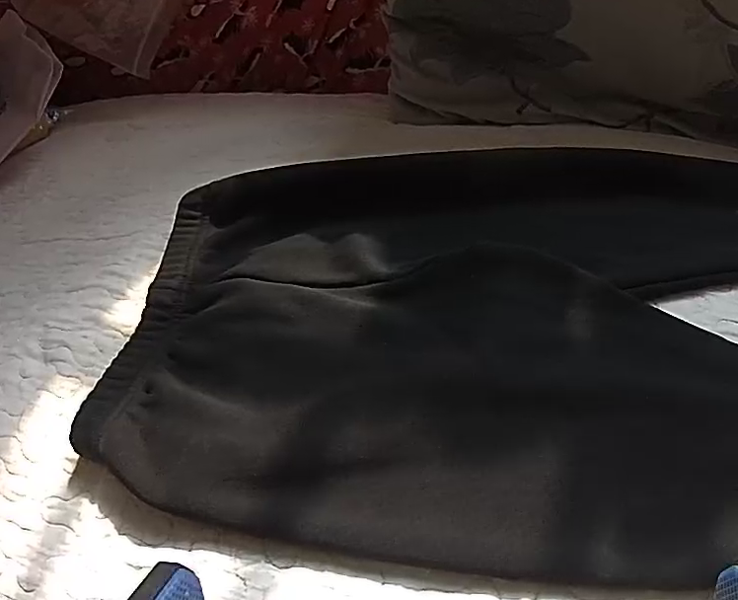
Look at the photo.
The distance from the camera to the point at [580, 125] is 483 millimeters.
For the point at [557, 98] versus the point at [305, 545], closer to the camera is the point at [305, 545].
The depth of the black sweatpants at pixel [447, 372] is 276 millimeters.
